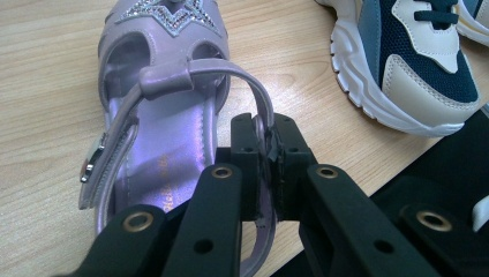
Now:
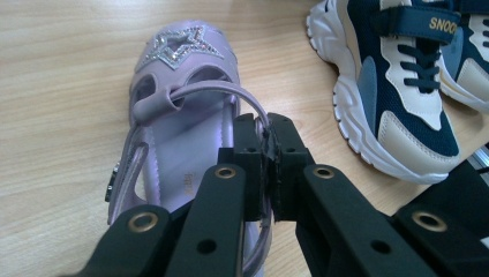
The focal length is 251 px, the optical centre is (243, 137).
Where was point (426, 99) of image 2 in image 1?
[440, 37]
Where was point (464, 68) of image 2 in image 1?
[485, 2]
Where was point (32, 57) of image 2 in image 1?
out of view
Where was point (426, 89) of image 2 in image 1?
[441, 24]
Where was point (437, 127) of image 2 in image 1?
[453, 69]
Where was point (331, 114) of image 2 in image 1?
[328, 65]
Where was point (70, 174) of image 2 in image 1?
[21, 152]
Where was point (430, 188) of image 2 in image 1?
[441, 142]
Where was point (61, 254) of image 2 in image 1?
[16, 242]
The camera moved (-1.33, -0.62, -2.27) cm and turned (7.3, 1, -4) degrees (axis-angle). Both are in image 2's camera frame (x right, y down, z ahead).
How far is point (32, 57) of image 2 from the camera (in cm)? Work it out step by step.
Same point in image 1: out of view, so can't triangulate
Depth ≈ 16.4 cm
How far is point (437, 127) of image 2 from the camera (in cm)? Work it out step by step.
Same point in image 1: (453, 69)
Lens distortion: small
Corrected for the turn = (453, 69) rotated by (-7.3, -1, 4) degrees = (444, 117)
Parallax in y = 117 - 127 = -10 px
Pixels from centre = 117 - 137 = -20 px
Depth = (focal length · move down - pixels from centre · move ahead) / parallax = (251 · (-0.62) - (-20) · (-2.27)) / (-10) = (-155.62 - 45.4) / (-10) = -201.02 / (-10) = 20.1 cm
